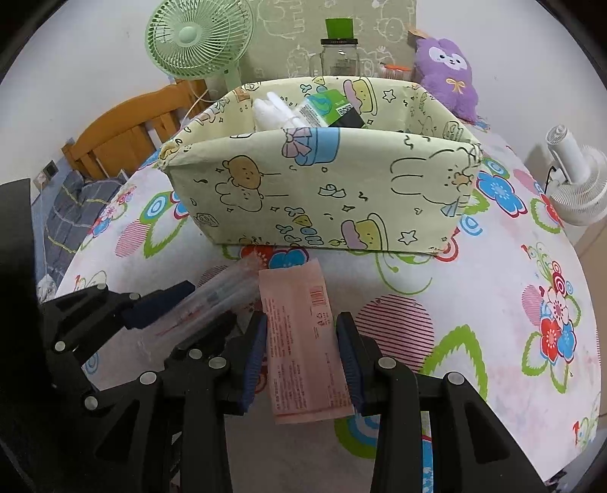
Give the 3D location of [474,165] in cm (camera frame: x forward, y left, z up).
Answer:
(9.2, -9.2, 5.0)

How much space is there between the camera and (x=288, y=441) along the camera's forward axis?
0.11 m

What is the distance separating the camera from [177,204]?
248 mm

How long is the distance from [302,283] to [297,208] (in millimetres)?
46

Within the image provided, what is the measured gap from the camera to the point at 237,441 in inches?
4.26

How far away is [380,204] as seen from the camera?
0.427 ft

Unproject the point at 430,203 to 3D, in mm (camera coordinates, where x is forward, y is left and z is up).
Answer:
(122, -77, 34)

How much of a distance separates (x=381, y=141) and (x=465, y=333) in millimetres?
136

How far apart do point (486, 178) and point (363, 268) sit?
22.7 centimetres

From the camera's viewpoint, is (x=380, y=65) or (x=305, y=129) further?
(x=380, y=65)

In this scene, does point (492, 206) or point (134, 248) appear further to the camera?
point (134, 248)

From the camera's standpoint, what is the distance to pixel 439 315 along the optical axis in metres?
0.14

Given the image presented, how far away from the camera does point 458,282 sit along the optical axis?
0.492ft

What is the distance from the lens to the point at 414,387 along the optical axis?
0.06 metres

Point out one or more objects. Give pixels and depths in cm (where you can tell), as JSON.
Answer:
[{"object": "clear packet", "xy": [212, 299]}, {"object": "green desk fan", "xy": [197, 38]}, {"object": "white roll", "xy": [273, 112], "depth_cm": 13.6}, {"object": "green packet", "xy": [326, 108], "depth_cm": 14.6}, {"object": "purple plush toy", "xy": [447, 72]}, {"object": "flat pink packet", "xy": [303, 341], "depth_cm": 11.4}]

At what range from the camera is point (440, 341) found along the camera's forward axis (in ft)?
0.42

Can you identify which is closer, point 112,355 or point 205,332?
point 205,332

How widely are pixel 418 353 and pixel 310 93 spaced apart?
251mm
